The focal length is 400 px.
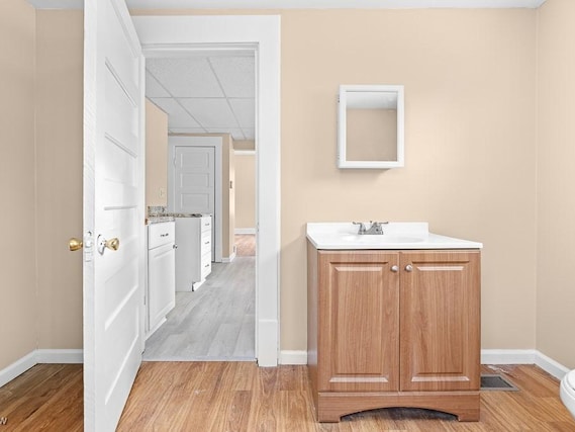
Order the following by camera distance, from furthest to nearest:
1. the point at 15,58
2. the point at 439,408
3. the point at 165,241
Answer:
the point at 165,241
the point at 15,58
the point at 439,408

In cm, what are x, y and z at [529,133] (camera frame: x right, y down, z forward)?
(150, -52, 254)

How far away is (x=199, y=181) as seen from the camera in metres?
6.80

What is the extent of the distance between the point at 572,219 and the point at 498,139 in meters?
0.63

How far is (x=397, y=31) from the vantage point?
251 centimetres

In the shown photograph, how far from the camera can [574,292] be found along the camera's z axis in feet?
7.33

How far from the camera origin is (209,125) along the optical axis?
6164 millimetres

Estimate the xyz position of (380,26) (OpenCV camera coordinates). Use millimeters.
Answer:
(576, -1174, 2504)

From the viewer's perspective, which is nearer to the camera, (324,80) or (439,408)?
(439,408)

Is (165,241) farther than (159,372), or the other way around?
(165,241)

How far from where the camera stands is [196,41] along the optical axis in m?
2.47

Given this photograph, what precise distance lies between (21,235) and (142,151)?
857 millimetres

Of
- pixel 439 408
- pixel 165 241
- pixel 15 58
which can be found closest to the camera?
pixel 439 408

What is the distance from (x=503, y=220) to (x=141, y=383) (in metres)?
2.36

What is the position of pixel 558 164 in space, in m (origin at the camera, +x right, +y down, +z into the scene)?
(1.55, -0.30, 2.35)

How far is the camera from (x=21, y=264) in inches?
90.9

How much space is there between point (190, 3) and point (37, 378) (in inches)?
93.4

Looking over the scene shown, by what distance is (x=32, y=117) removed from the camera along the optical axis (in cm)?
241

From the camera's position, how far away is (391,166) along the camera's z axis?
2427 mm

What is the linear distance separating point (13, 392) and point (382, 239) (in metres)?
2.18

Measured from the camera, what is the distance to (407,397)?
1860 millimetres

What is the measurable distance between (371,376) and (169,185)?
5.61 m
